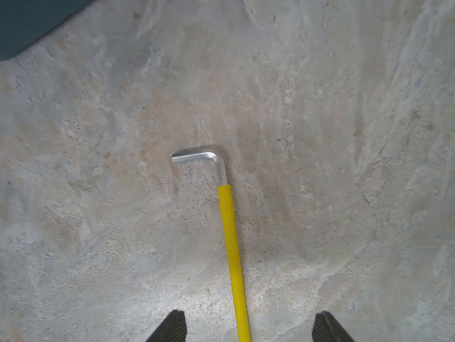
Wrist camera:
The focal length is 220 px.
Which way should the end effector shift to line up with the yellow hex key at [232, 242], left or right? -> Left
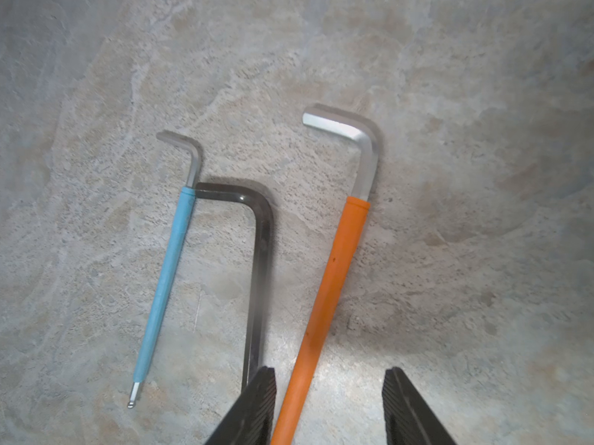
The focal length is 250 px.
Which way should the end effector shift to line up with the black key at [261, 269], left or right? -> Left
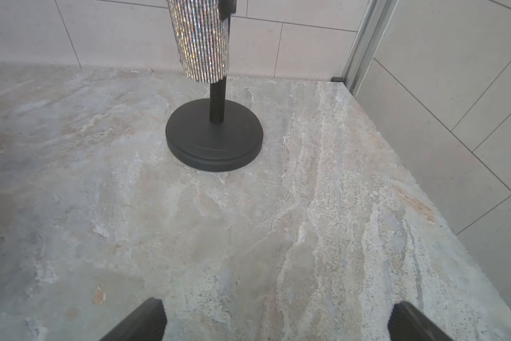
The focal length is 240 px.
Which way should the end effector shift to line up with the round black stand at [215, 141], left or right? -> Left
